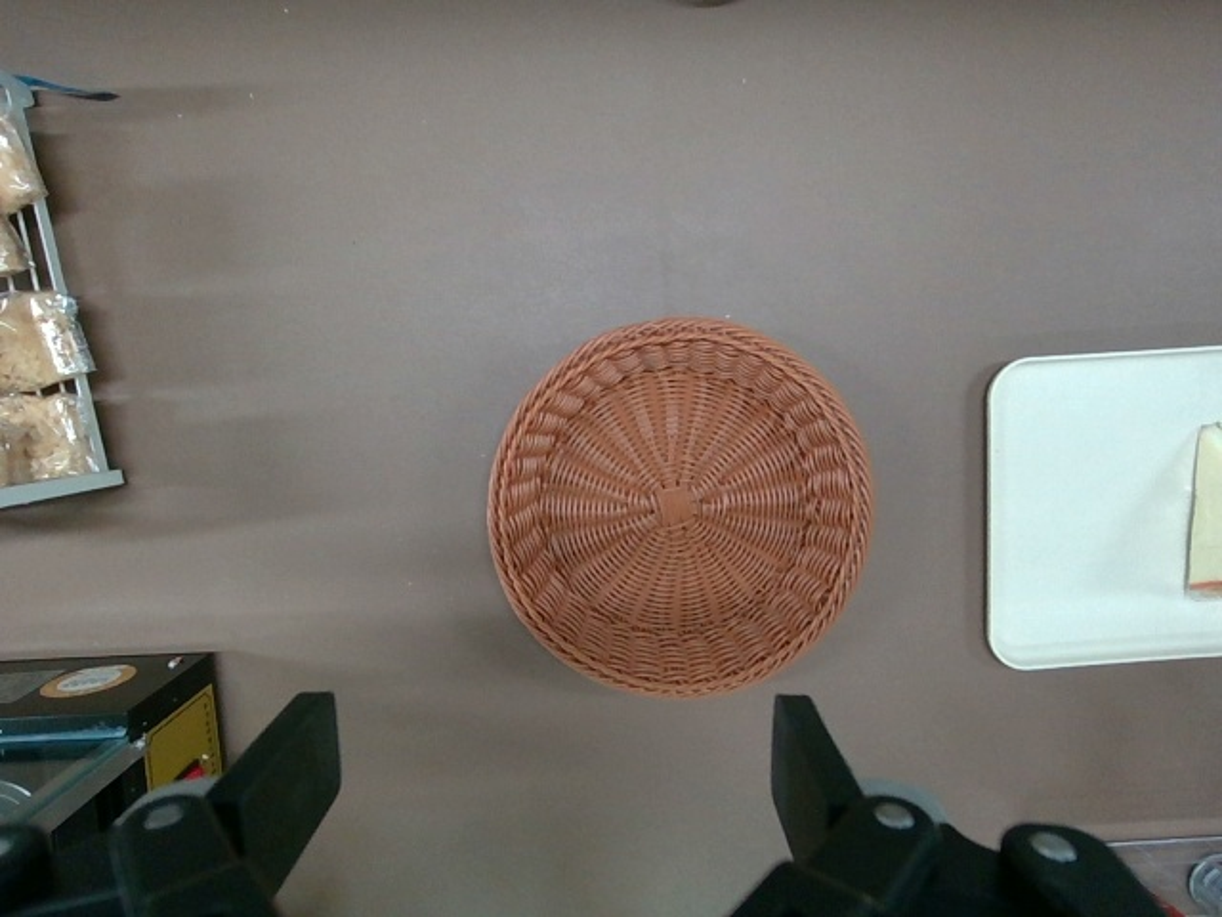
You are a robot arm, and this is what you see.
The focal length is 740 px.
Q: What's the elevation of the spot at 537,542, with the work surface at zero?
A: 0.9 inches
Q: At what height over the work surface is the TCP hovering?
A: 17.7 inches
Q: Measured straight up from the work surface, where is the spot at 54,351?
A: 2.2 inches
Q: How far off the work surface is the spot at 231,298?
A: 0.0 inches
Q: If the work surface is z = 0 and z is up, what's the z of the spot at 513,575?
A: 2.0 inches
